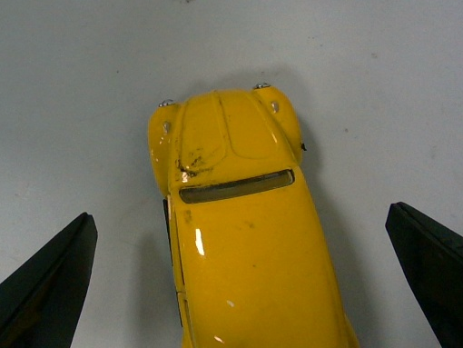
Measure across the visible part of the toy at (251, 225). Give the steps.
Actual size ≈ 4.0 cm
Endpoints: (169, 239), (317, 214)
Size in pixels = sqrt((317 - 169)^2 + (239 - 214)^2) = 150 px
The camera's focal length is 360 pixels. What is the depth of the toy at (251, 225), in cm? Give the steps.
Distance from the camera = focal length * actual size / size in pixels = 360 * 4.0 / 150 = 9.6 cm
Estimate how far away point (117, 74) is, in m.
0.14
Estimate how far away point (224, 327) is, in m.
0.08
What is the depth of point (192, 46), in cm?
14.8
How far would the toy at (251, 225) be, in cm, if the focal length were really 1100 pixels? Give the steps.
Distance from the camera = focal length * actual size / size in pixels = 1100 * 4.0 / 150 = 29.3 cm
